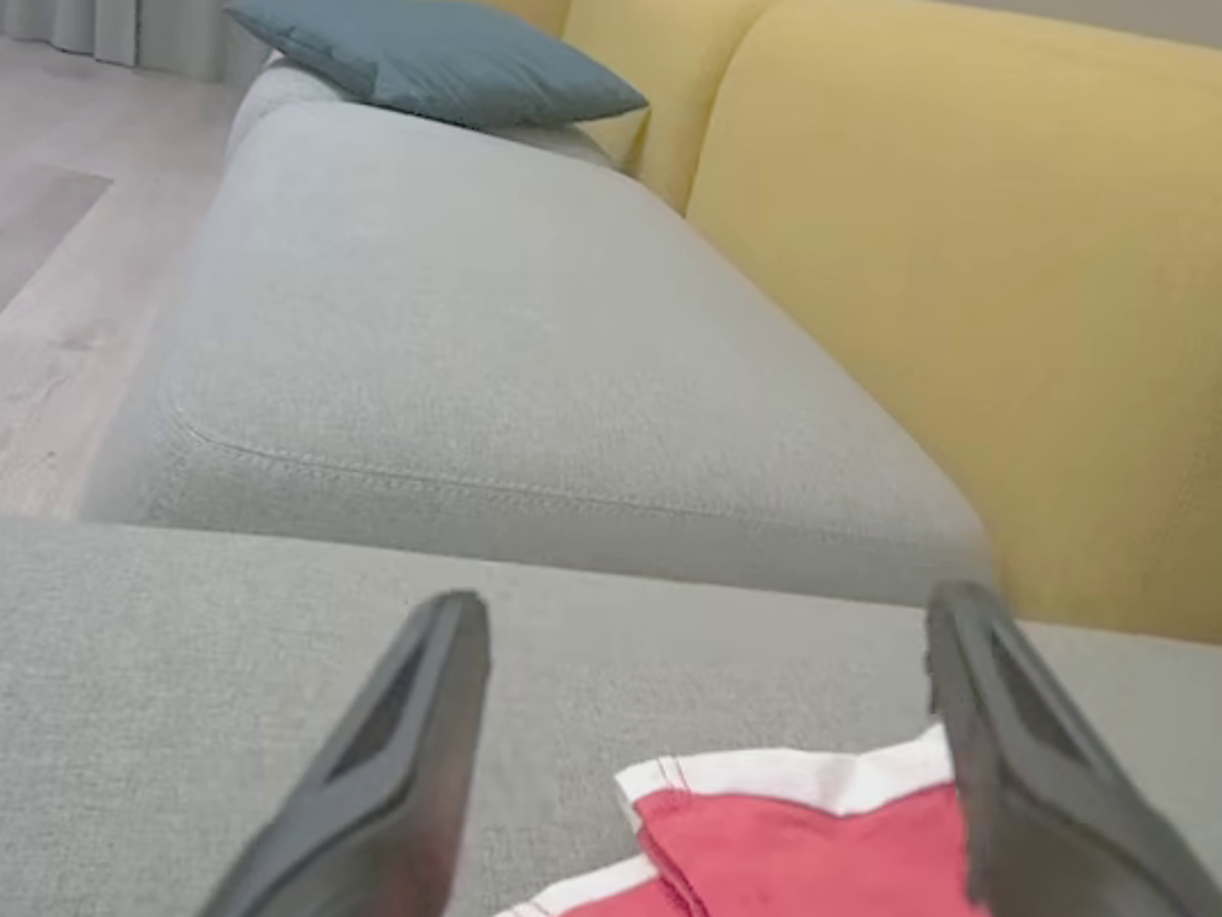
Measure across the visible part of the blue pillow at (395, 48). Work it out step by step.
Real size: about 64.1 cm
Edge pixels: (234, 17), (643, 98)
Size in the image = sqrt((643 - 234)^2 + (98 - 17)^2) = 417 px
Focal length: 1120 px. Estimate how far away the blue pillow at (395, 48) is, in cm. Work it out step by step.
Depth = focal length * real size / size in the image = 1120 * 64.1 / 417 = 172.2 cm
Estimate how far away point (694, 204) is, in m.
1.620
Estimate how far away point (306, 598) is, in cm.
39.4
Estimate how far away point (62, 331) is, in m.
1.429
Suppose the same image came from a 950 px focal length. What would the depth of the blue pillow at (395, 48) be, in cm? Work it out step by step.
Depth = focal length * real size / size in the image = 950 * 64.1 / 417 = 146.0 cm
